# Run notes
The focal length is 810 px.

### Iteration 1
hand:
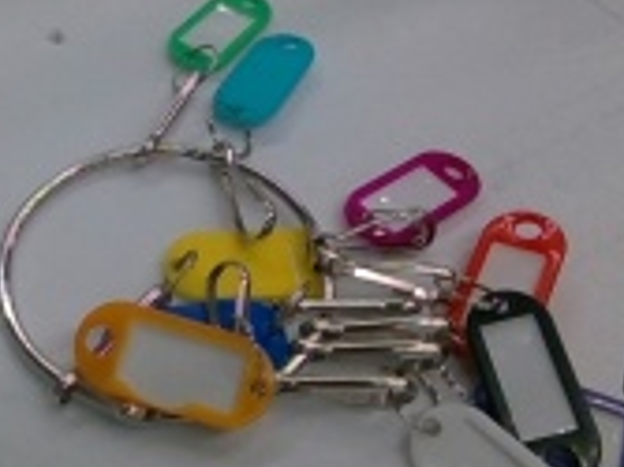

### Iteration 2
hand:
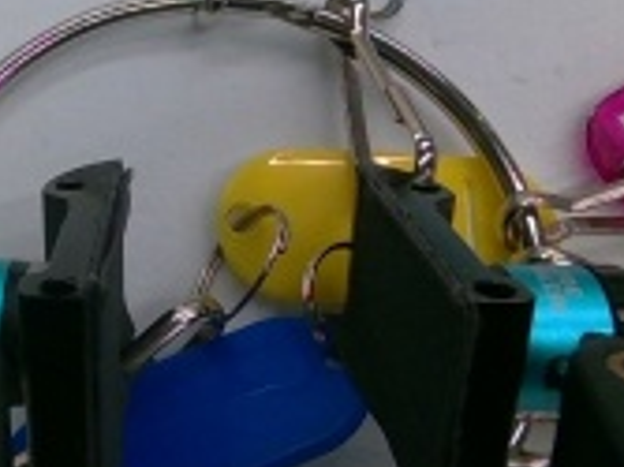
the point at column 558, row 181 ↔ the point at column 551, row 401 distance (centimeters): 5.8
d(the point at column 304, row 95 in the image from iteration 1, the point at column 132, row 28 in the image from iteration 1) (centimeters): 6.4

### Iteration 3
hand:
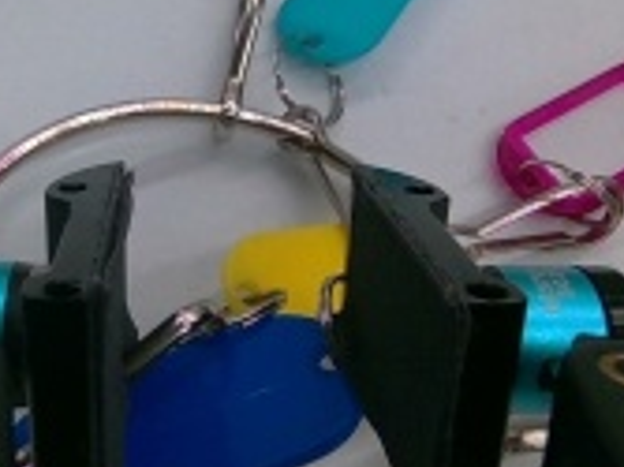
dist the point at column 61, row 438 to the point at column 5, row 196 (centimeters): 7.6
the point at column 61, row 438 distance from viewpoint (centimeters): 7.6
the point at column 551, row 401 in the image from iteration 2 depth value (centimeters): 7.8

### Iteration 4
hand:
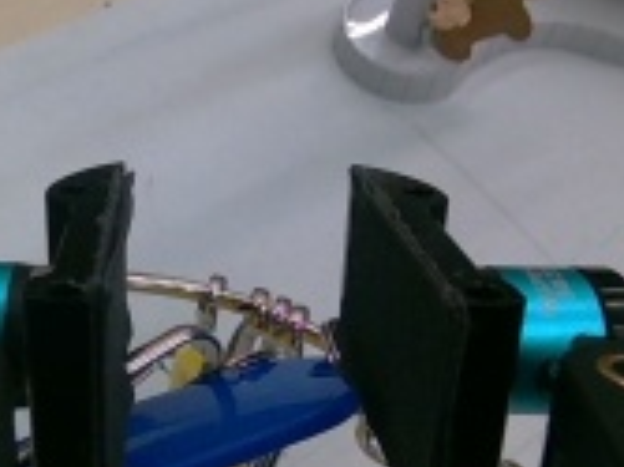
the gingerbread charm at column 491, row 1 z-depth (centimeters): 31.5
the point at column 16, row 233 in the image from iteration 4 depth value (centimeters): 28.4
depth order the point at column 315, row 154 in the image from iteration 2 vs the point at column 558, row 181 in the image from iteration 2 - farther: point at column 558, row 181 in the image from iteration 2
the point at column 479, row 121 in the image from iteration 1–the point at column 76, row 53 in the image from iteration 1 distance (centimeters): 13.5
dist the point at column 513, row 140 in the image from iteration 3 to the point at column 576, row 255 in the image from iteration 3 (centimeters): 2.4
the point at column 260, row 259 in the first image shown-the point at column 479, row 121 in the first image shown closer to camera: point at column 260, row 259 in the first image shown
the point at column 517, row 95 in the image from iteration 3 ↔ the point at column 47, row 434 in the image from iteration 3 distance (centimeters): 12.4
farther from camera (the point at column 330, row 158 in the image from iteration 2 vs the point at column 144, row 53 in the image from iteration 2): point at column 144, row 53 in the image from iteration 2
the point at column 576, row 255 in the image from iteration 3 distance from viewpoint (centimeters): 15.8
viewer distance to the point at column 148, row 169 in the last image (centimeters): 30.9
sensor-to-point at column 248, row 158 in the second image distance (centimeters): 12.1
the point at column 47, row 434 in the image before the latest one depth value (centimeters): 7.6
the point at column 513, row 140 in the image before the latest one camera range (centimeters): 16.1
